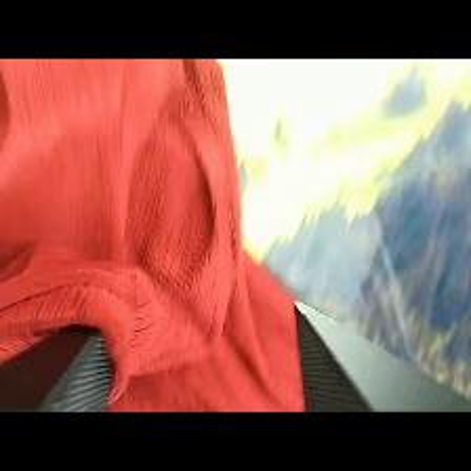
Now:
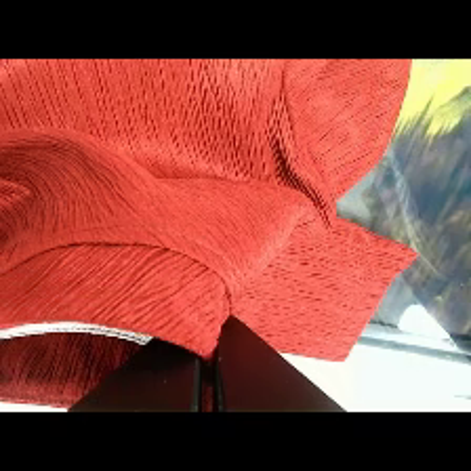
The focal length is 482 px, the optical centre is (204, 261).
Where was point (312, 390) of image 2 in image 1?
on the gripper
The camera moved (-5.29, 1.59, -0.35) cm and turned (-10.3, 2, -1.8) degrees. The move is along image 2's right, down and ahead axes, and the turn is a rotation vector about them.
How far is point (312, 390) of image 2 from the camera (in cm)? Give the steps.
In image 1: it moves with the camera, so can't triangulate
Estimated depth ≈ 15.1 cm
